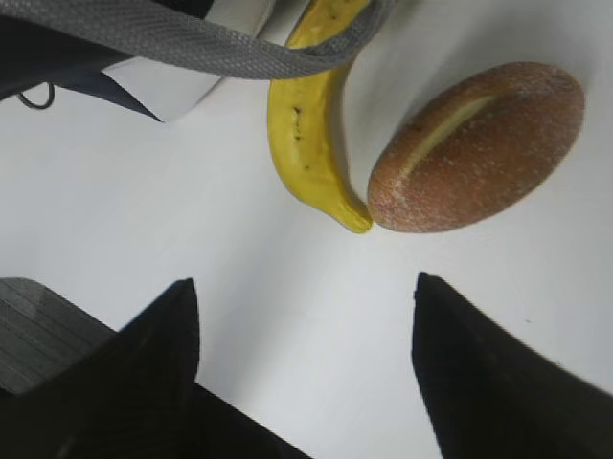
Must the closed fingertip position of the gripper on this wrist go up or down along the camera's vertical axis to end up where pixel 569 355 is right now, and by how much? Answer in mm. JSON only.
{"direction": "down", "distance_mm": 58}

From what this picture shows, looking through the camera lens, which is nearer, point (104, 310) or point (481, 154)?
point (481, 154)

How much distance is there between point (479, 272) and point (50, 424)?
0.258 m

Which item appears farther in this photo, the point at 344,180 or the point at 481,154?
the point at 344,180

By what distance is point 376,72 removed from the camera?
0.920ft

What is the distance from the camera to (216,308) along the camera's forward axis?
0.332m

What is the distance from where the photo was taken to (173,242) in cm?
33.4

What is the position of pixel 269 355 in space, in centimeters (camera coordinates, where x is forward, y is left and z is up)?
(32.7, 2.7, -10.0)

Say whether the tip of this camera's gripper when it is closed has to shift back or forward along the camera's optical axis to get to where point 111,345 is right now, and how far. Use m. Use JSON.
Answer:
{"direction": "back", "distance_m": 0.035}

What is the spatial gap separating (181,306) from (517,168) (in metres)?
0.169

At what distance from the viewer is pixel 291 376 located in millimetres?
324

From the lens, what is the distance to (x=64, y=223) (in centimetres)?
35.6

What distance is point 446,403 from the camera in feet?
0.321

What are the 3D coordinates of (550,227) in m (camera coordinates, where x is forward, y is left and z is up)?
(0.268, -0.137, -0.009)

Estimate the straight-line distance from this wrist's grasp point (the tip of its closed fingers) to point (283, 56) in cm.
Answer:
9.2

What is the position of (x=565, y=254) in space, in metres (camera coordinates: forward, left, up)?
(0.268, -0.145, -0.024)

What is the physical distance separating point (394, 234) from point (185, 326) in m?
0.203

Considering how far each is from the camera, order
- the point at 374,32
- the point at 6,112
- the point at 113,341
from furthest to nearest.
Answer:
1. the point at 6,112
2. the point at 374,32
3. the point at 113,341

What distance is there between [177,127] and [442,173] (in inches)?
7.31

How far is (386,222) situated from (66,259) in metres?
0.253

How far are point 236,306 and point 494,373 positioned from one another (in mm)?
267

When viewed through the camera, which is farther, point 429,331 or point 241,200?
point 241,200

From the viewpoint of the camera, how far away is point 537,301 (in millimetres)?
275

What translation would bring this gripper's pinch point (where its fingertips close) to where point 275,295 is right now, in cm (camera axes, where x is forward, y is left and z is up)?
(19.8, 2.2, -3.2)

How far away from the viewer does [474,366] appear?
83 mm

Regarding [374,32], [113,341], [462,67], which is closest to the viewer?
[113,341]

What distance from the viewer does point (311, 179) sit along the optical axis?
0.271 m
